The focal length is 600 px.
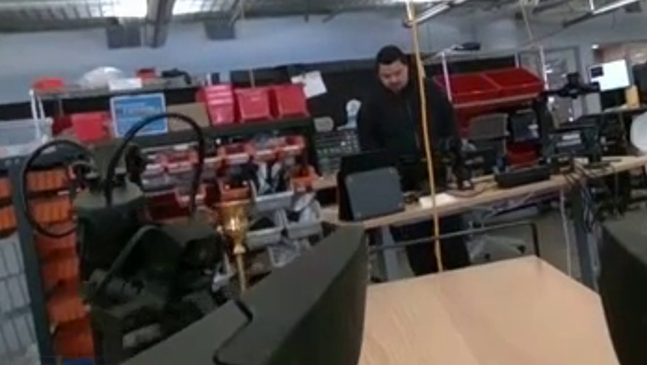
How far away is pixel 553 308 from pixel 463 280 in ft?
0.39

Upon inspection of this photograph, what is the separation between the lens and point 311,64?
5.02m

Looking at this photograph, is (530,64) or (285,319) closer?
(285,319)

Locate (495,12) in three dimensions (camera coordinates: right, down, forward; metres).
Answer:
(1.462, -1.448, 4.900)

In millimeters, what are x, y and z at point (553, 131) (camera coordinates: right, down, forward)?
(1281, -282, 3206)

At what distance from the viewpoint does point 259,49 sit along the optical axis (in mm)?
4975

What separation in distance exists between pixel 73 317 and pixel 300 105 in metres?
1.19

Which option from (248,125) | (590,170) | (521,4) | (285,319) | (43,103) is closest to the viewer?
(285,319)

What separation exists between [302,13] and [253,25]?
15.93 inches

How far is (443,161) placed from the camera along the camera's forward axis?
2842mm

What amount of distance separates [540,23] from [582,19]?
1.221 feet

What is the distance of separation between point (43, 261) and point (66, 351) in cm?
35.4

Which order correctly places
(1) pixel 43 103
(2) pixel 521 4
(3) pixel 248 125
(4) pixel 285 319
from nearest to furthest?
(4) pixel 285 319
(3) pixel 248 125
(1) pixel 43 103
(2) pixel 521 4

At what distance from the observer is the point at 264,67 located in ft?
16.34

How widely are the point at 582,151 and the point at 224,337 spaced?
3.27m

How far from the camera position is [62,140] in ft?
8.06

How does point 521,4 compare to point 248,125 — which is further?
point 521,4

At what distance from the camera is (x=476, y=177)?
9.343ft

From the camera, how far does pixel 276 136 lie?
2336 millimetres

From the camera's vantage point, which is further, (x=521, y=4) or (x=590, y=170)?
(x=521, y=4)

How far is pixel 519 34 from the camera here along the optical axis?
4.90 m

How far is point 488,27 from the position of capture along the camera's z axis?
16.112 feet

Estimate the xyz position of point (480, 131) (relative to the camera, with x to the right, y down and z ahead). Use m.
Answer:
(0.880, -0.284, 3.272)
